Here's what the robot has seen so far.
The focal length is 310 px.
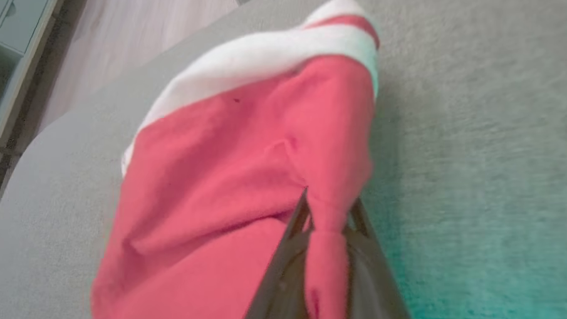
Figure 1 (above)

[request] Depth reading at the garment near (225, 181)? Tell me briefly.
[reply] Somewhere near 4.7 inches.
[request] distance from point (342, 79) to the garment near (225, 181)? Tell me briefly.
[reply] About 2.2 inches, straight-line.
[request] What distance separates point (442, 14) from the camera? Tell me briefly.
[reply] Roughly 5.1 inches from the viewpoint.
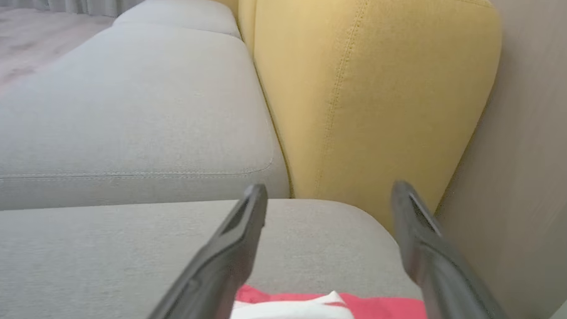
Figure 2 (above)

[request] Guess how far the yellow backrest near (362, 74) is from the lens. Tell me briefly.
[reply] 17.3 inches.
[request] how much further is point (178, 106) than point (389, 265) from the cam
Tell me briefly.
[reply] by 12.6 inches
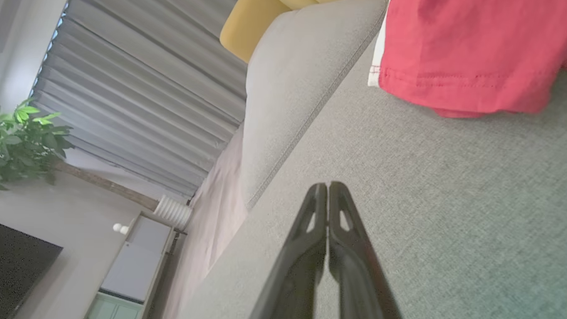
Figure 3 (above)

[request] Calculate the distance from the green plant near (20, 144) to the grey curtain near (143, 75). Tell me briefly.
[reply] Approximately 51.6 inches.
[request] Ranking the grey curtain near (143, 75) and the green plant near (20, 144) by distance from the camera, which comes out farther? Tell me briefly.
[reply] The grey curtain, by depth.
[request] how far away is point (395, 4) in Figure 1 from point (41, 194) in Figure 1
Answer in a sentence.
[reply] My estimate is 15.8 inches.
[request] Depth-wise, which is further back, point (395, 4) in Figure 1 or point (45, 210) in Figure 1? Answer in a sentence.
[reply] The farther one is point (45, 210) in Figure 1.
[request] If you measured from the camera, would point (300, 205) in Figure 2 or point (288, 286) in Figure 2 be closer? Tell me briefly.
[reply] Point (288, 286) in Figure 2, by the look of it.
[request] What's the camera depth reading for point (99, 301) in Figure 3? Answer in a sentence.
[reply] I'd estimate 87.6 inches.
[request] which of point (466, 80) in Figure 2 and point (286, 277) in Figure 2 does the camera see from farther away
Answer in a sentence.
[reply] It would be point (466, 80) in Figure 2.
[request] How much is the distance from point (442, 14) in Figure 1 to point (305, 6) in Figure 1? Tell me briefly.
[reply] roughly 3.6 inches
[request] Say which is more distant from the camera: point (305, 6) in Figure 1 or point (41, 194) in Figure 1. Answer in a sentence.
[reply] The farther one is point (41, 194) in Figure 1.
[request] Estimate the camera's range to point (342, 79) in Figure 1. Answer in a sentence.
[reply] Point (342, 79) in Figure 1 sits about 3.8 inches away.
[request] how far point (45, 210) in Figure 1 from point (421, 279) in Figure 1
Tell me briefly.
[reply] Somewhere around 14.8 inches.
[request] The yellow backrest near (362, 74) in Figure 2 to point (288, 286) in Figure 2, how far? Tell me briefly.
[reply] 12.0 inches or so.
